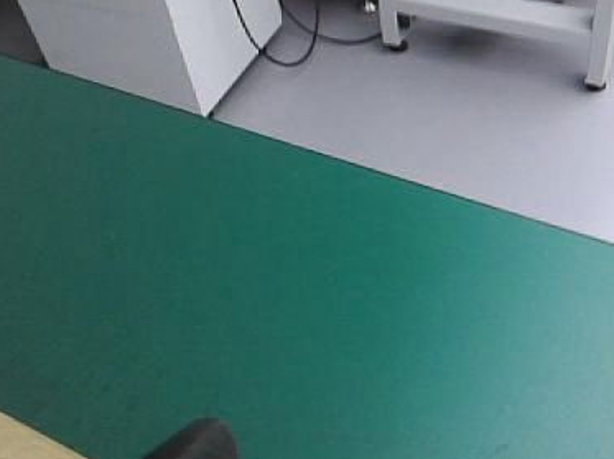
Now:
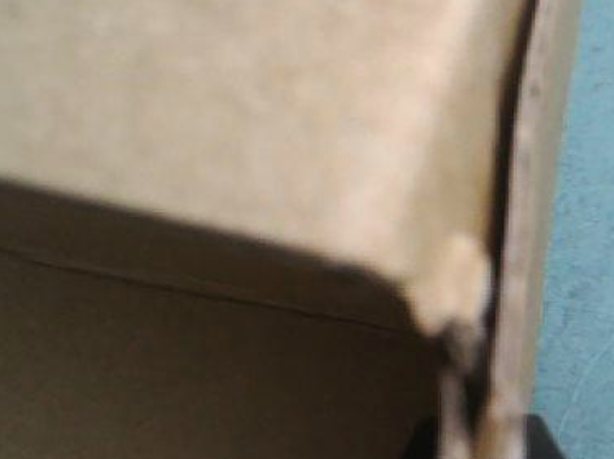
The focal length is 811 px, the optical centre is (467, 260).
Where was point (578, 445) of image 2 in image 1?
out of view
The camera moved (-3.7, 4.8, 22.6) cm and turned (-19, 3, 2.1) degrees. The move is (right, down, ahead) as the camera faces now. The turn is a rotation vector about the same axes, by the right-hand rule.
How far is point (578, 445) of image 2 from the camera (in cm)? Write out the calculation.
Match in image 1: out of view, so can't triangulate
Estimated depth ~ 26.5 cm
